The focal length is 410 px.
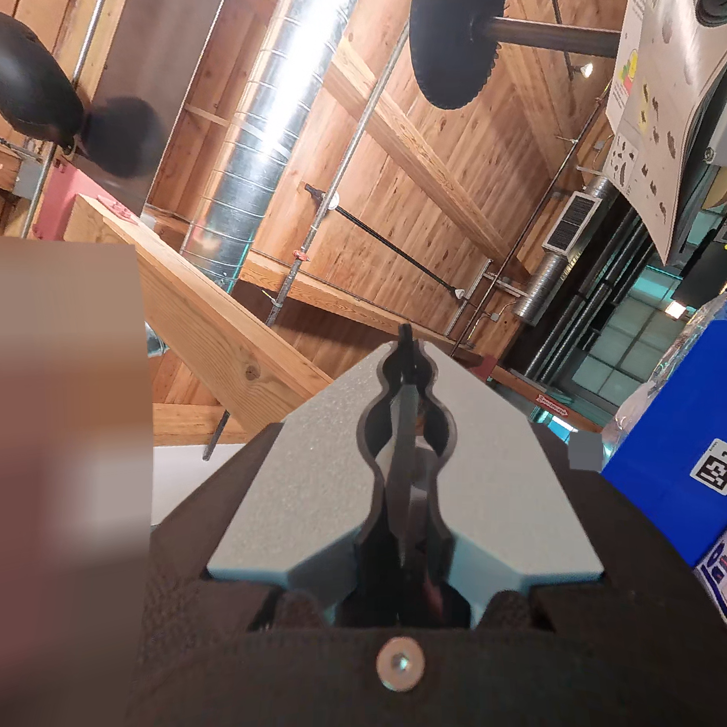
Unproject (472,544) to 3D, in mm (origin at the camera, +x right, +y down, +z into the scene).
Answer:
(19, 31, 65)

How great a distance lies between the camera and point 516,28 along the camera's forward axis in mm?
1062

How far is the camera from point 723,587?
0.782 ft

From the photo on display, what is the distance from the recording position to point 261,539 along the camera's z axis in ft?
0.23

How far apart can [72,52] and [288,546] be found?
2381 mm

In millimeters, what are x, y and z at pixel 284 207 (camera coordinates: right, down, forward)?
(-498, -1035, 2894)

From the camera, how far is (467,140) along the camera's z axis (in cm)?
371.4

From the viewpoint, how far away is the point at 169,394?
296.8 cm

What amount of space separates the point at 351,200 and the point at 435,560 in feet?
11.13

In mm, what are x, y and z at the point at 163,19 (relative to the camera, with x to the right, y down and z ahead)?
(-587, -1037, 1373)

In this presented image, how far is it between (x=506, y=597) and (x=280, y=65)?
2.04m

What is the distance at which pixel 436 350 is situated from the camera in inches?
4.79

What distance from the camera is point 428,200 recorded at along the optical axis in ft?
12.42

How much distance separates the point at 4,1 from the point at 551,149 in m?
4.45

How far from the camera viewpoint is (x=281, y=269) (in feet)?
9.14

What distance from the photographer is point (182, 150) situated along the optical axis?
238.9 cm
